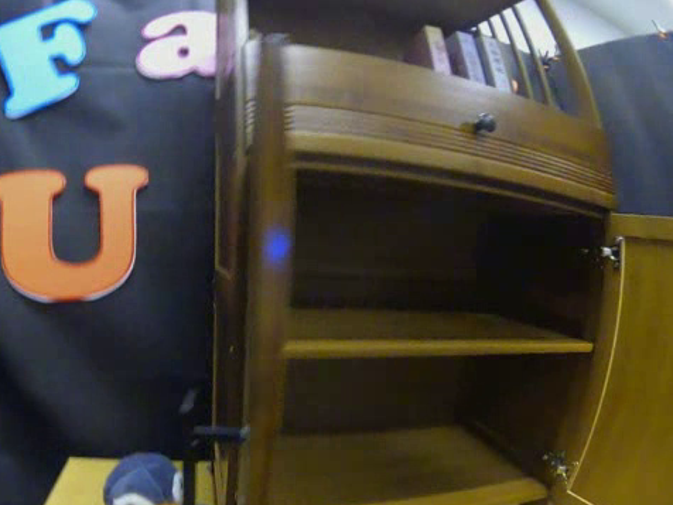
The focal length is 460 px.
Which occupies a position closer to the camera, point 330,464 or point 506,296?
point 330,464

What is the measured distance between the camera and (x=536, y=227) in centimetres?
76.7

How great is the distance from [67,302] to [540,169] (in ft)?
2.685

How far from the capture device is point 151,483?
373 millimetres

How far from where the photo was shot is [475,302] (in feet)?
3.054

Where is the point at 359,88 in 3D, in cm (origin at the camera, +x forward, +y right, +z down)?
(47.1, 3.7, -20.4)

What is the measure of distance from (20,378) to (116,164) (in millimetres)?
511

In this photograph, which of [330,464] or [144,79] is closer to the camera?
[330,464]

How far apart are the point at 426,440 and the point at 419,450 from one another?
0.057 m

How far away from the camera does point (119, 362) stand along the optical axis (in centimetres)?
75.6

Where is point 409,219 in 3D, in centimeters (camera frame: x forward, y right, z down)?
(87.7, 14.3, -7.5)

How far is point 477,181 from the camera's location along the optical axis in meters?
0.524

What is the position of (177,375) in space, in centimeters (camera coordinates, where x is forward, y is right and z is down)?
(79.7, -30.2, 26.6)

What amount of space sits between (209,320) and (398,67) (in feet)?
2.003

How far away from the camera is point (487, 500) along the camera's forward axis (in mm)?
574

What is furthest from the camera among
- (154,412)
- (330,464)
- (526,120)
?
(154,412)

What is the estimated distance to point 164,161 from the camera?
32.12 inches

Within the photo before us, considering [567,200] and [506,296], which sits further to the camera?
[506,296]

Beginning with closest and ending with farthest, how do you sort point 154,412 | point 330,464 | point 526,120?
point 526,120
point 330,464
point 154,412

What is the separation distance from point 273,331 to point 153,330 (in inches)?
27.80

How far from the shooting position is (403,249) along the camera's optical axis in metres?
0.872

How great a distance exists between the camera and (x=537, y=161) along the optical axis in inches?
21.88

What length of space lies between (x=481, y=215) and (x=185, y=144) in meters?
0.609
